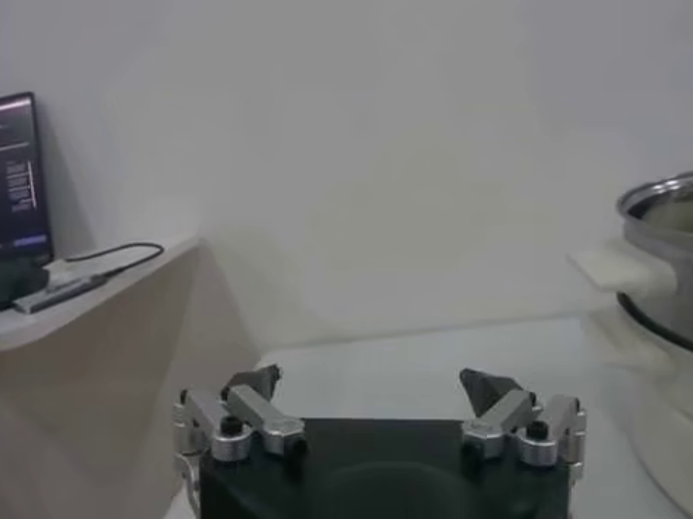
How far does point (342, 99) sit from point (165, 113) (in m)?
0.264

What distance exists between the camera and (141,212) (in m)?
0.729

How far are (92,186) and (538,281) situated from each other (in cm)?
69.0

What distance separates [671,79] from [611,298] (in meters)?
0.286

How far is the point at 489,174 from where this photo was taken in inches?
24.85

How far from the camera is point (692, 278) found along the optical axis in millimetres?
266

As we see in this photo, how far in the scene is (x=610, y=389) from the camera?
1.550 ft

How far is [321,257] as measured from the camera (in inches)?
27.31

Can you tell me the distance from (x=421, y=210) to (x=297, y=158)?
192 mm

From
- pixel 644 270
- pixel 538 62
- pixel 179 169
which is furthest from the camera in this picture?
pixel 179 169

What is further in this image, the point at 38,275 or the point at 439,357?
the point at 439,357

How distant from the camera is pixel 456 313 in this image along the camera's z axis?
2.213 ft

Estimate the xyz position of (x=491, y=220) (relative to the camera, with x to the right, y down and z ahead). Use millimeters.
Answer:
(201, -53, 643)

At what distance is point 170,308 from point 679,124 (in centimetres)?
77.1

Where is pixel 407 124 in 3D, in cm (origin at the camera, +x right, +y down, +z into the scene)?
(8.3, -18.3, 63.6)

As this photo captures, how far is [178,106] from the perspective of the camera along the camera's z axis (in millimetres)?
685

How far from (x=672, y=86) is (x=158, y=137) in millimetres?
699

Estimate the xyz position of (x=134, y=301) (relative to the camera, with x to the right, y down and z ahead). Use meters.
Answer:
(-0.347, 0.068, 0.764)

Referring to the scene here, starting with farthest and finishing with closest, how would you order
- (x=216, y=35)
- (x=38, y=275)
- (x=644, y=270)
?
(x=216, y=35)
(x=38, y=275)
(x=644, y=270)

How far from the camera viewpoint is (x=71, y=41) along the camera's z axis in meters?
0.692

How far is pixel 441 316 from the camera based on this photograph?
679 mm

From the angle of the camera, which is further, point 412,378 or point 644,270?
point 412,378
